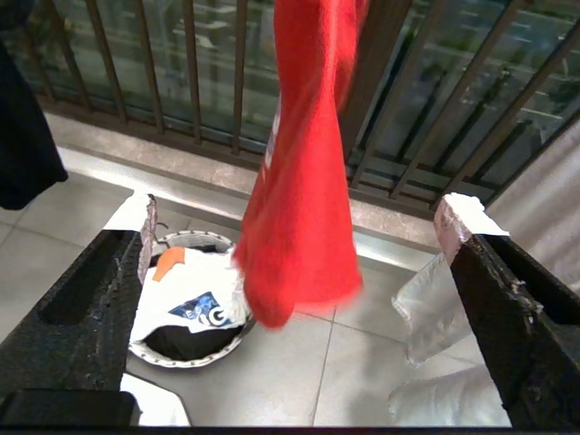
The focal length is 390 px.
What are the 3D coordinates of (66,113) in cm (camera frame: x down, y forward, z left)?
(-33.6, 121.9, 72.4)

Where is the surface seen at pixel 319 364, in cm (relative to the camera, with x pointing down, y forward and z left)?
(41.2, 110.5, -8.2)

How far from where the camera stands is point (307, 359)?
3.606 feet

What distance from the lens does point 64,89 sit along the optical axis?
118.8cm

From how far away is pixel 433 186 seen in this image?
3.807 ft

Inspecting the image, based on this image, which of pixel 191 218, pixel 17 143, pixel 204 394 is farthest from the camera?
pixel 191 218

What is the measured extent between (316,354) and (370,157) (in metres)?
0.581

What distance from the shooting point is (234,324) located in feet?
3.055

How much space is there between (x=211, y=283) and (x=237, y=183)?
0.365 m

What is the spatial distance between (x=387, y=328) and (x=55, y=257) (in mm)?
1088

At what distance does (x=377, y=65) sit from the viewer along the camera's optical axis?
89.3 centimetres

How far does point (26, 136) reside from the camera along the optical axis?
703 mm

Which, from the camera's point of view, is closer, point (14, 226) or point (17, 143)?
point (17, 143)

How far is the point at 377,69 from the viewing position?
0.901m

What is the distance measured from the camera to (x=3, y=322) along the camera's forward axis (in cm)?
110.9

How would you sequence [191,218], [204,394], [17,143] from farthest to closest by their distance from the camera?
[191,218] → [204,394] → [17,143]

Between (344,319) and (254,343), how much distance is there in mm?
296

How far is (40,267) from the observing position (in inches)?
47.37

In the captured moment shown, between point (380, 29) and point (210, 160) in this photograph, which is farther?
point (210, 160)

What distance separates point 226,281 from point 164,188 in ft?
1.773

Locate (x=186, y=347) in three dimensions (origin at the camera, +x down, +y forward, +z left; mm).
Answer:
(307, 909, 243)

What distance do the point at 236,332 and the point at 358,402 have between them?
0.421m

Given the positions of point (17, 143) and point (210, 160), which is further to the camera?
point (210, 160)
